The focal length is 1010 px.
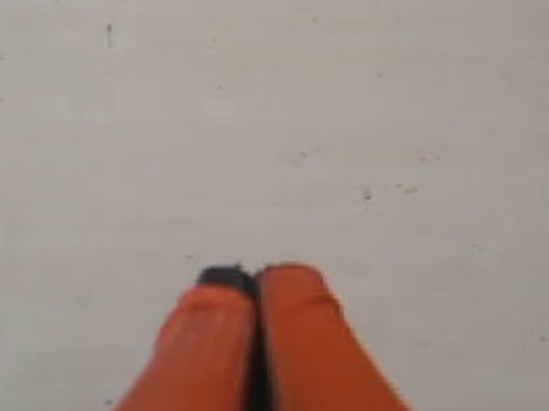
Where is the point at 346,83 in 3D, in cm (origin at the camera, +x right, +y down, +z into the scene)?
(3.5, -5.9, 48.6)

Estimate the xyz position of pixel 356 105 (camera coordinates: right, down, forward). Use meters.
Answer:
(0.038, -0.046, 0.471)

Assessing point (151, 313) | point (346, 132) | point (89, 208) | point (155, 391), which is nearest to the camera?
point (155, 391)

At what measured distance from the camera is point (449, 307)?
14.73 inches

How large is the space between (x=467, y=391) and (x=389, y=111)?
0.159 metres

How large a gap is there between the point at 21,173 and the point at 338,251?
0.140 meters

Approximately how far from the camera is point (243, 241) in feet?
1.309

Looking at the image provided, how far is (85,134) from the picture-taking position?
1.484 ft

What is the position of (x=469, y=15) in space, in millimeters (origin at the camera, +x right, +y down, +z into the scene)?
(105, -102, 537)

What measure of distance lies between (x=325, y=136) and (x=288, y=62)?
6.3 cm

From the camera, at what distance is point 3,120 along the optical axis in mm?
461

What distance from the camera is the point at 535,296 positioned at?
14.89 inches

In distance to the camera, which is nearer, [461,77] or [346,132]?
[346,132]

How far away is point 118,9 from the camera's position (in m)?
0.540

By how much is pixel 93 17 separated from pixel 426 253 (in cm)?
24.0

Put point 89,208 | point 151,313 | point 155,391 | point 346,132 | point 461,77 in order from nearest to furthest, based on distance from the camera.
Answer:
point 155,391 → point 151,313 → point 89,208 → point 346,132 → point 461,77

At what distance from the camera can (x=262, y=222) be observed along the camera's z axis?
407 millimetres

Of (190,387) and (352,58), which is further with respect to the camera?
(352,58)

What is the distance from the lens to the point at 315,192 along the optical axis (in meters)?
0.422

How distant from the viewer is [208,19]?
0.532 m

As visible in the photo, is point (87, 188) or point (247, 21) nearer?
point (87, 188)

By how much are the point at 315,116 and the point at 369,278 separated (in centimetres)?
10.5

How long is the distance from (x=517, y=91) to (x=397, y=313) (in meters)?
0.160
